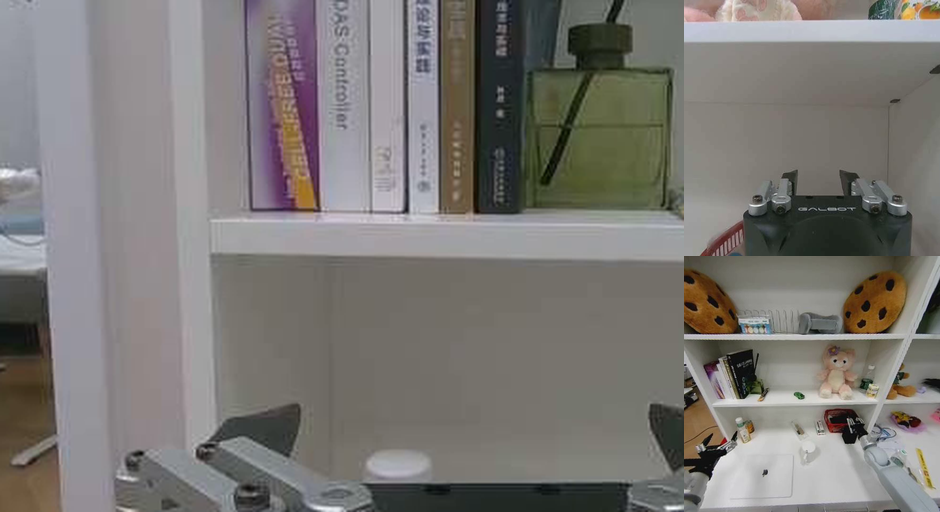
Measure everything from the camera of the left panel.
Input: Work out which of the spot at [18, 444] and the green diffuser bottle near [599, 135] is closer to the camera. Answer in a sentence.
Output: The green diffuser bottle near [599, 135] is in front.
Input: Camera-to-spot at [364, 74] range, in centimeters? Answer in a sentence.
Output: It's about 43.0cm away.
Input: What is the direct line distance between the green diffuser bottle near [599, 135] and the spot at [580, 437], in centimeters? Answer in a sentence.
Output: I'd say 28.0cm.
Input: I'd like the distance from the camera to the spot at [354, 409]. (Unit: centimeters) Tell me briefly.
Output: Depth: 65.1cm.
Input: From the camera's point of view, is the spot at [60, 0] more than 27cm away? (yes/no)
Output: yes
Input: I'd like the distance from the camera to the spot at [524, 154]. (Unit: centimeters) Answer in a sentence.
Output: It's about 45.0cm away.
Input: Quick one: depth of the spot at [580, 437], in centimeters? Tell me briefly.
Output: Estimated at 60.8cm.
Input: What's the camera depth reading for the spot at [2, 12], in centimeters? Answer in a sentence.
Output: I'd say 428.4cm.
